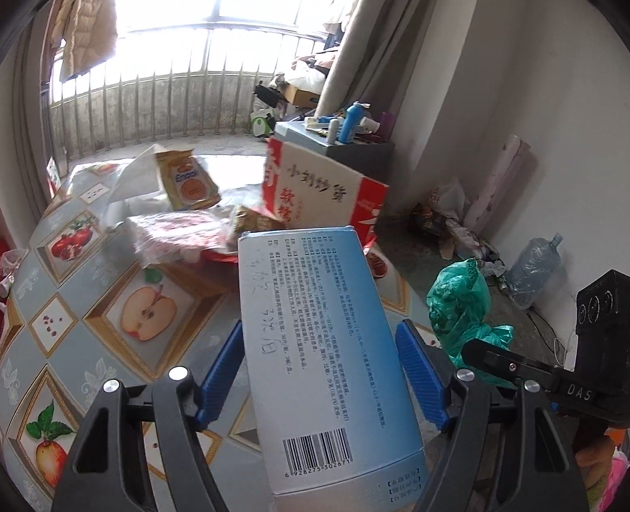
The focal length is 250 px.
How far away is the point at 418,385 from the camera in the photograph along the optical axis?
0.09 m

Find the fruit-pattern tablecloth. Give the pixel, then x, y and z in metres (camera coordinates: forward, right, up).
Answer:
(114, 297), at (0.221, -0.234, -0.046)

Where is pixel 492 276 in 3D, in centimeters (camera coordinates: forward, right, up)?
(125.3, 108.3, -11.5)

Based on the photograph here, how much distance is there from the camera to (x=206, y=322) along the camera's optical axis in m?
0.24

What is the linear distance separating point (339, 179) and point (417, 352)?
0.21m

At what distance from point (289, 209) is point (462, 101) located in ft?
4.43

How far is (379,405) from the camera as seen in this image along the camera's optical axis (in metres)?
0.09

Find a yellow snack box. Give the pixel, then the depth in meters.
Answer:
[188,183], 0.325 meters

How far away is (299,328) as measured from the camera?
0.374 feet

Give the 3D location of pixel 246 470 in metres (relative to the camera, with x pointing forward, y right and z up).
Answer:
(0.142, -0.056, -0.173)

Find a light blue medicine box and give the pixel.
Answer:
(318, 355)

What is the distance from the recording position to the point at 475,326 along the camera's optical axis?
0.16m

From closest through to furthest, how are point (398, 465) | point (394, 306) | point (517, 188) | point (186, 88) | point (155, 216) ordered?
point (398, 465)
point (155, 216)
point (394, 306)
point (517, 188)
point (186, 88)

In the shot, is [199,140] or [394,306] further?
[199,140]

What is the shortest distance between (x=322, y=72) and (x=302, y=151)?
1394mm

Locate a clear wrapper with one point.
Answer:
[176,231]

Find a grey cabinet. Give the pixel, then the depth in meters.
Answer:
(342, 146), 0.982 meters

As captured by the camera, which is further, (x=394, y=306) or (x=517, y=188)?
(x=517, y=188)

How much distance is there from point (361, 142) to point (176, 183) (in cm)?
96.9

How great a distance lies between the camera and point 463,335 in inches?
6.36

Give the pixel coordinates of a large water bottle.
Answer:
[535,268]

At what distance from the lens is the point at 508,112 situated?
1073 mm

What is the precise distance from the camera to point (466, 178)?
1.46 metres
